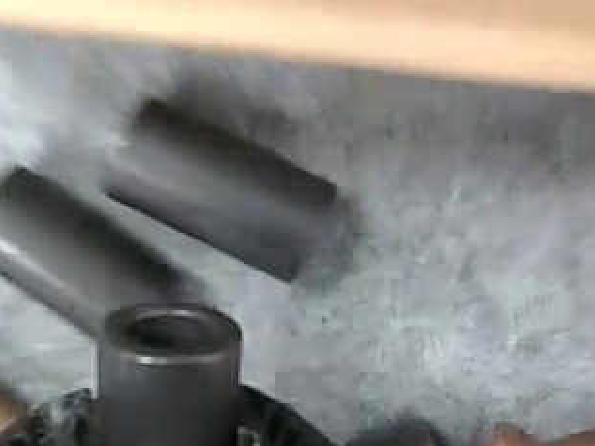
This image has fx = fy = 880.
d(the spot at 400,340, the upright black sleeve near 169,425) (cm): 6.3
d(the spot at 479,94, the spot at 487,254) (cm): 2.7
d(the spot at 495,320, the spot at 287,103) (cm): 5.3
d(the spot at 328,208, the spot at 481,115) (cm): 3.1
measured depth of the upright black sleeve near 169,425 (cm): 10.8
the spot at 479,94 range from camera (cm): 15.1
